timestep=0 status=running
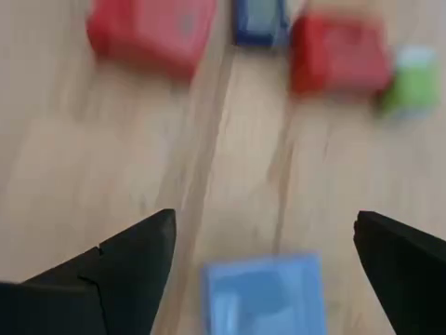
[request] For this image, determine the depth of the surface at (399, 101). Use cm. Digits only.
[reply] 18.6
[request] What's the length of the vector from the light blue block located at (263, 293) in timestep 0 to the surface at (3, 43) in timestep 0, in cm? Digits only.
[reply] 17.6
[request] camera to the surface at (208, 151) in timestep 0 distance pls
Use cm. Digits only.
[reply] 16.9
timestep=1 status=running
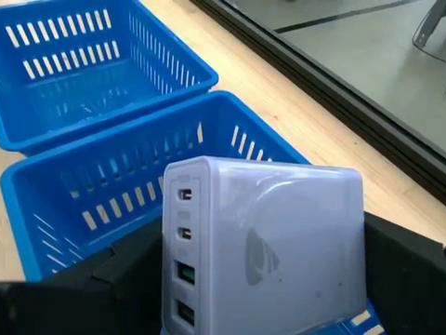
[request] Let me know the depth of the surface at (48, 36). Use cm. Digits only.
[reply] 23.9
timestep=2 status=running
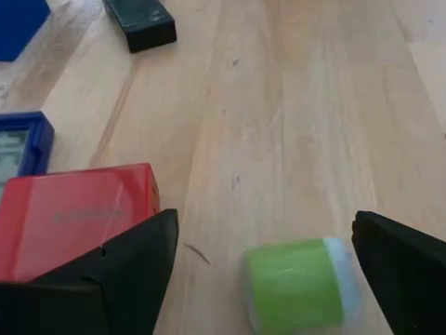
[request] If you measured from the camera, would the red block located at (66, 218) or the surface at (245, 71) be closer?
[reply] red block located at (66, 218)
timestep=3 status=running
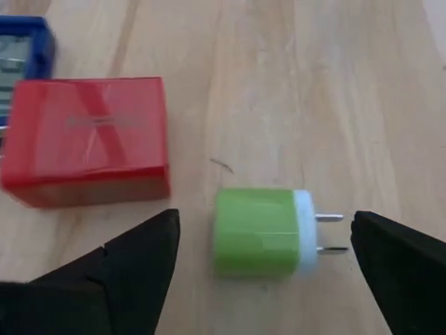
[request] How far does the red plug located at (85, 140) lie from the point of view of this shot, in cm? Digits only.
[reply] 10.9
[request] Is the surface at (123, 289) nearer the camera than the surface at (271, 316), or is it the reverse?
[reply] surface at (123, 289)
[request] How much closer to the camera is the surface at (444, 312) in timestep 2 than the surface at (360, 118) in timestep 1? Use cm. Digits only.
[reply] 17.1
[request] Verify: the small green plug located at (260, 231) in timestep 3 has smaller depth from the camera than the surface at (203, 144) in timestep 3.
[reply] yes
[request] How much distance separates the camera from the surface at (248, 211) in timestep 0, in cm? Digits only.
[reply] 16.8
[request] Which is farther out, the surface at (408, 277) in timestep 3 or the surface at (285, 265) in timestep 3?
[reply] surface at (285, 265) in timestep 3
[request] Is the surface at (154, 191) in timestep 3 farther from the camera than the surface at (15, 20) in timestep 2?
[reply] no
